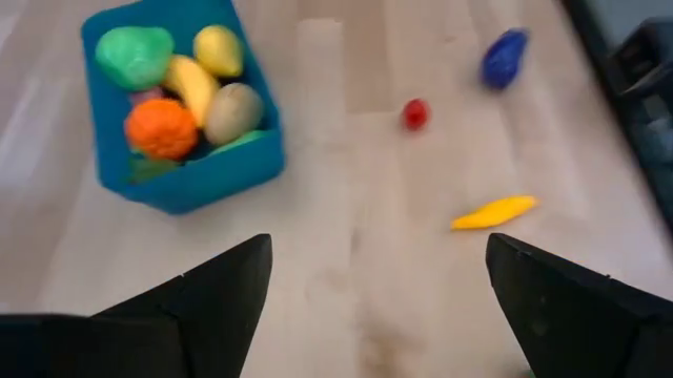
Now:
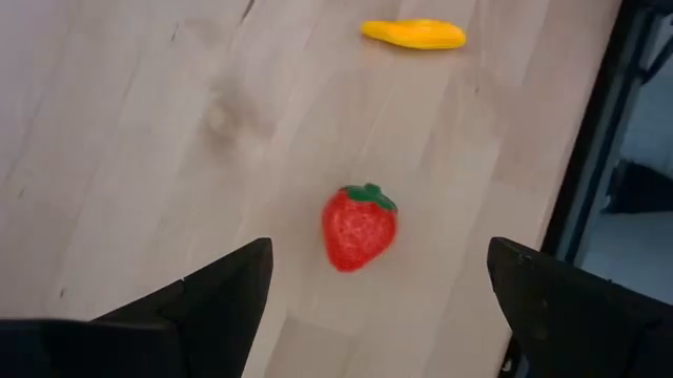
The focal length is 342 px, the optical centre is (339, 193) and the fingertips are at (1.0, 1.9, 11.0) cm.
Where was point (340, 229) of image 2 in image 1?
out of view
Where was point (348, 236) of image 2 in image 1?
out of view
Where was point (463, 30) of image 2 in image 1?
[533, 196]
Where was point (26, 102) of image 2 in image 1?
out of view
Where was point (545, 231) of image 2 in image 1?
out of view
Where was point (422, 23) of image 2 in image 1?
[497, 204]
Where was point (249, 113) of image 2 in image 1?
[396, 337]
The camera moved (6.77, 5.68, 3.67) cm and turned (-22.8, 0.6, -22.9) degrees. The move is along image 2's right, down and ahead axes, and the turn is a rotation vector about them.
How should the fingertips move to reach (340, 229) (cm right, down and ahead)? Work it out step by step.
Match in image 1: out of view, so can't triangulate
Estimated depth ≈ 17.5 cm
Right of the camera = (x - centre x) · depth / focal length = (340 - 339) · 17.5 / 342 = 0.1 cm
Down from the camera = (y - centre y) · depth / focal length = (229 - 193) · 17.5 / 342 = 1.8 cm
Offset = (right, down, depth) - fingertips = (0.1, 1.8, 17.5) - (1.0, 1.9, 11.0) = (-0.9, -0.1, 6.5) cm
Between the fingers? no
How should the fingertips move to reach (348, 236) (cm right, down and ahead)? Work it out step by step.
Match in image 1: out of view, so can't triangulate
Estimated depth ≈ 17.4 cm
Right of the camera = (x - centre x) · depth / focal length = (348 - 339) · 17.4 / 342 = 0.5 cm
Down from the camera = (y - centre y) · depth / focal length = (236 - 193) · 17.4 / 342 = 2.2 cm
Offset = (right, down, depth) - fingertips = (0.5, 2.2, 17.4) - (1.0, 1.9, 11.0) = (-0.5, 0.3, 6.4) cm
Between the fingers? no
